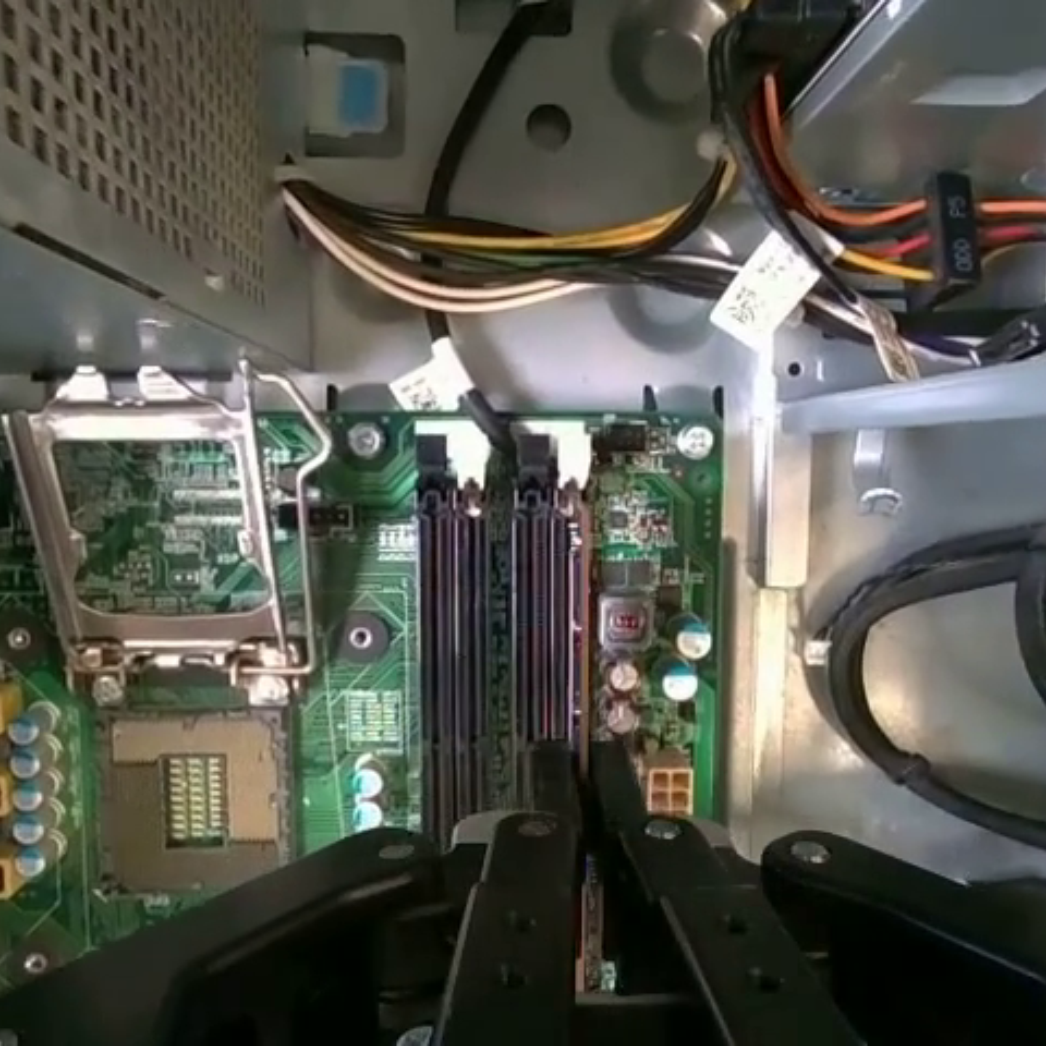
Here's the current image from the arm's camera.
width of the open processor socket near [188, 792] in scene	4.1 cm
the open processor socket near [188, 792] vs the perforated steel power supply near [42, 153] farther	the open processor socket
